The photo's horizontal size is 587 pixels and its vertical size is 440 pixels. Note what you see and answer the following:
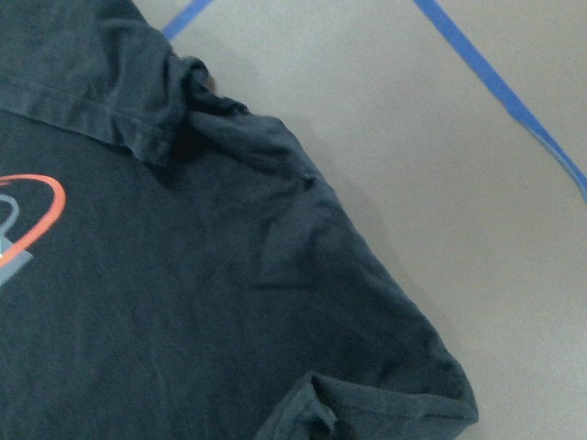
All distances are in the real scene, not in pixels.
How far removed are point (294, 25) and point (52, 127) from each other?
6.95 inches

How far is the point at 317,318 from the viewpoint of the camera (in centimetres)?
25.7

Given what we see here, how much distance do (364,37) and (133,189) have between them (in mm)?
179

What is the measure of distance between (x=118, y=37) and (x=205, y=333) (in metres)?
0.199

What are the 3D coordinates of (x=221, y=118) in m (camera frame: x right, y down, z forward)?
(-0.047, -0.064, 0.270)

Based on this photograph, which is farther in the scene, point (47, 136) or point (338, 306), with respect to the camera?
point (47, 136)

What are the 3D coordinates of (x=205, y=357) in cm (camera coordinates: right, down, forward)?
(-5.4, 8.4, 25.8)

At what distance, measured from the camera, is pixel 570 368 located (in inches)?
9.92

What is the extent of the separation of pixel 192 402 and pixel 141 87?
0.197 meters

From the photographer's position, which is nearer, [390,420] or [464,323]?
[390,420]

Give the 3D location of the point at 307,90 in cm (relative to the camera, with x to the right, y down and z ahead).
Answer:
(0.9, -8.4, 27.9)

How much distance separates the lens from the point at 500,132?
0.259 metres

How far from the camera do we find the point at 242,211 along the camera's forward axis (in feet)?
0.881

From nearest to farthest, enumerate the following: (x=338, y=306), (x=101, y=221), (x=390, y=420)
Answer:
(x=390, y=420) < (x=338, y=306) < (x=101, y=221)

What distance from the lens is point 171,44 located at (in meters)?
0.297

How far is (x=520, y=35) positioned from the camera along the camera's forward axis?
0.257 metres

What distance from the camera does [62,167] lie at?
28.3 centimetres

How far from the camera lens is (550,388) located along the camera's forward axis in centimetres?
25.4

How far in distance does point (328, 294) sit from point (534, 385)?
5.34 inches

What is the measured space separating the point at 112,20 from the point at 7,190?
0.132 m

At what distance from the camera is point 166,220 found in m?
0.274

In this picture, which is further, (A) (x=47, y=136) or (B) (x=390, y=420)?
(A) (x=47, y=136)

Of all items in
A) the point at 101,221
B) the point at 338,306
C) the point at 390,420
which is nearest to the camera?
the point at 390,420
